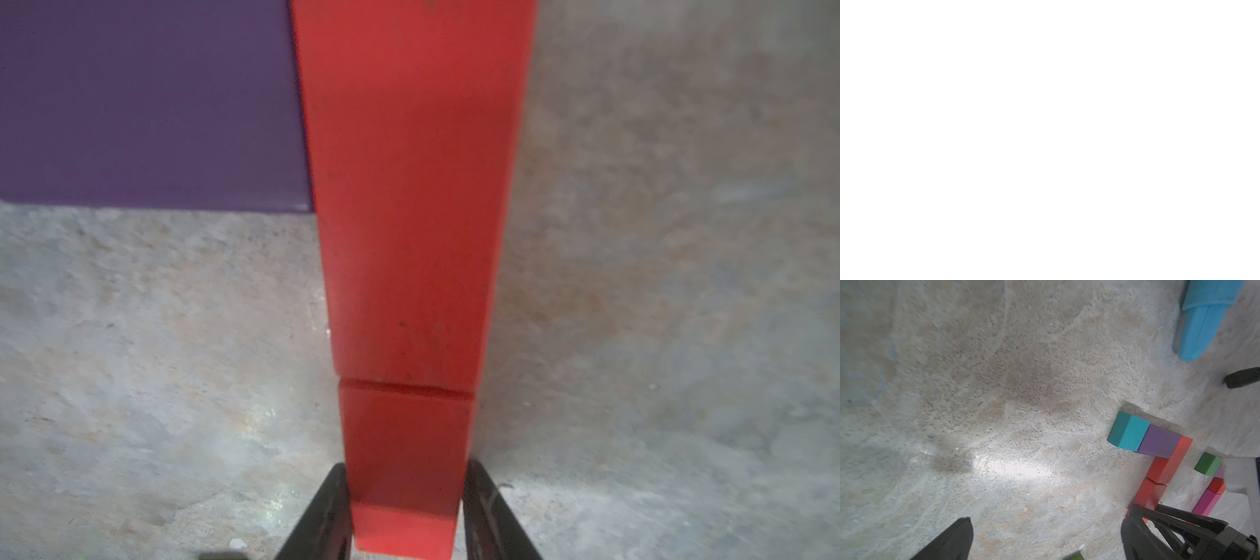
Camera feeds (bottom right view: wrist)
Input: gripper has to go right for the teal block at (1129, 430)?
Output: yes
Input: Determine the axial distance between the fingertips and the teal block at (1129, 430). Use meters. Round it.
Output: about 0.07 m
